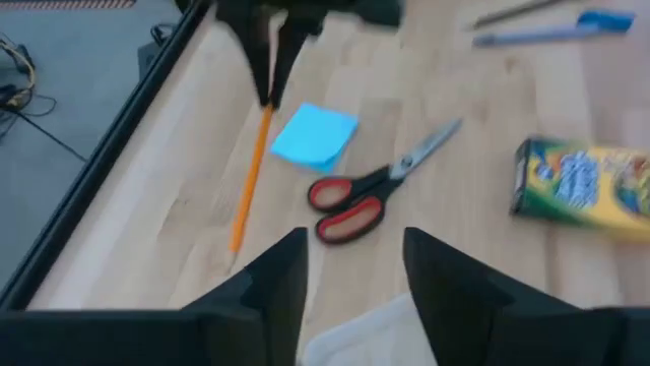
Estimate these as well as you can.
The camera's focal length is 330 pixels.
Q: Where's the light-blue notepad seen at (310, 143) relative to the claw, left or right?
A: left
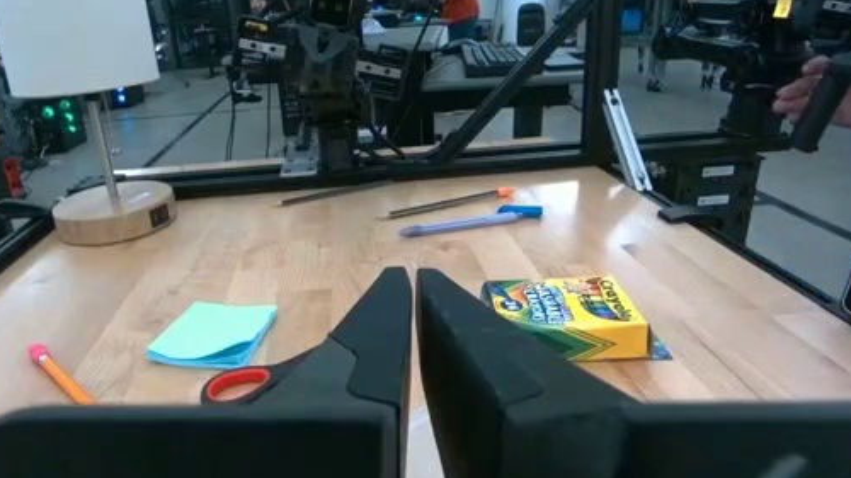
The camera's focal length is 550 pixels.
Q: Where's the light-blue notepad seen at (210, 339) relative to the claw, left or right?
A: left
